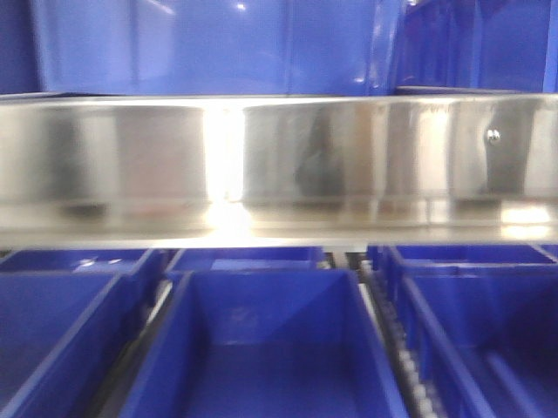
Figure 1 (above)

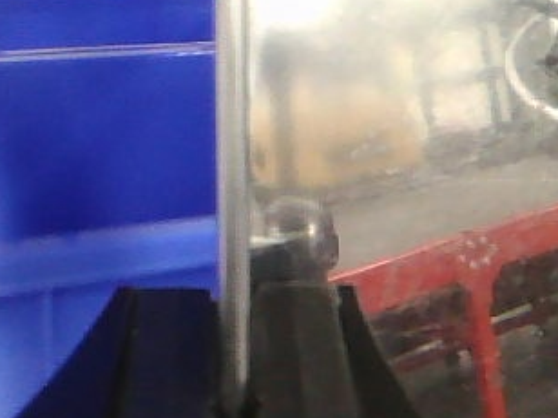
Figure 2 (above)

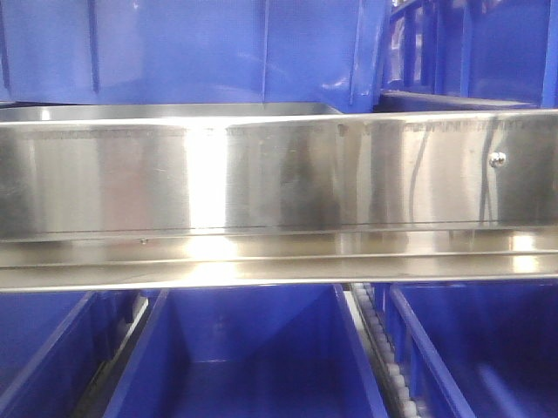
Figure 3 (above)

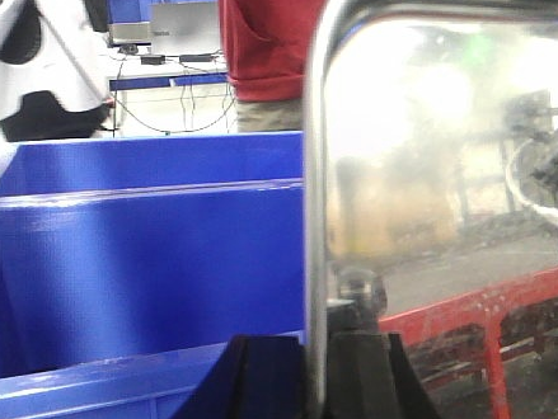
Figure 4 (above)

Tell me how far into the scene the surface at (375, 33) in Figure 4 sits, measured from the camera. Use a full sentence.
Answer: Looking through the camera, the surface at (375, 33) in Figure 4 is about 5.7 in away.
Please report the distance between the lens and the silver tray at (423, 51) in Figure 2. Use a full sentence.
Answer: From the lens, the silver tray at (423, 51) in Figure 2 is about 6.8 in away.
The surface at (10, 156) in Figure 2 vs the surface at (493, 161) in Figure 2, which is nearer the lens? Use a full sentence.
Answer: Between the surface at (10, 156) in Figure 2 and the surface at (493, 161) in Figure 2, the lens is nearest to the surface at (493, 161) in Figure 2.
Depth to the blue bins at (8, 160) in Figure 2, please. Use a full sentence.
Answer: The blue bins at (8, 160) in Figure 2 is at a depth of 27.2 in.
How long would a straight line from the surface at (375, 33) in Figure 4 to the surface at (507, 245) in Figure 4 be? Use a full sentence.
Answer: The distance of the surface at (375, 33) in Figure 4 from the surface at (507, 245) in Figure 4 is about 2.7 in.
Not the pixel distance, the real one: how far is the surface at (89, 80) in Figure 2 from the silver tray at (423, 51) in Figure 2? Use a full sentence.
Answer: The Euclidean distance from the surface at (89, 80) in Figure 2 to the silver tray at (423, 51) in Figure 2 measures 21.8 in.
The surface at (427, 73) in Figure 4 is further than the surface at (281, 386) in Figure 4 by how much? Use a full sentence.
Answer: The depth gap between the surface at (281, 386) in Figure 4 and the farther surface at (427, 73) in Figure 4 is 1.9 in.
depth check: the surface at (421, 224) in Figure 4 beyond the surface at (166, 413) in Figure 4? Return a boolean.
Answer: False
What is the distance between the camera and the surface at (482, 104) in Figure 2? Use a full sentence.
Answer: The surface at (482, 104) in Figure 2 lies at roughly 7.2 in from the camera.
